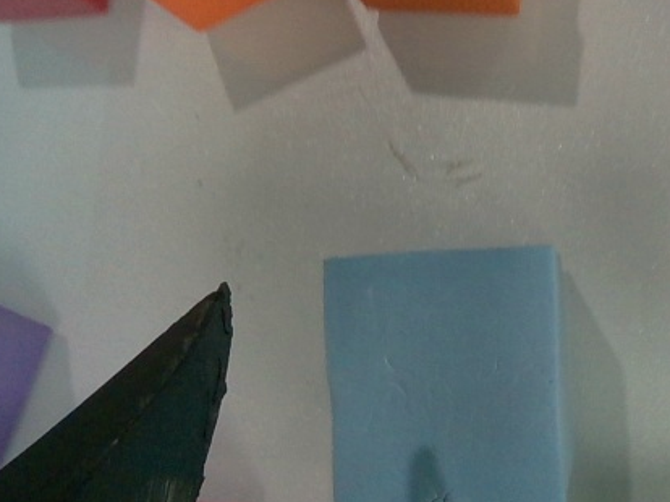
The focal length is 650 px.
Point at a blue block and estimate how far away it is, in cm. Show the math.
Position in the image: (447, 382)
Edges: (331, 393), (562, 380)
Size in the image = sqrt((562 - 331)**2 + (393 - 380)**2) = 231 px
Actual size ~ 5.6 cm
Distance = focal length * actual size / size in the image = 650 * 5.6 / 231 = 15.8 cm
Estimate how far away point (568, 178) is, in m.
0.223
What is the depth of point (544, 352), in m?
0.150
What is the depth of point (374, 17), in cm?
25.3
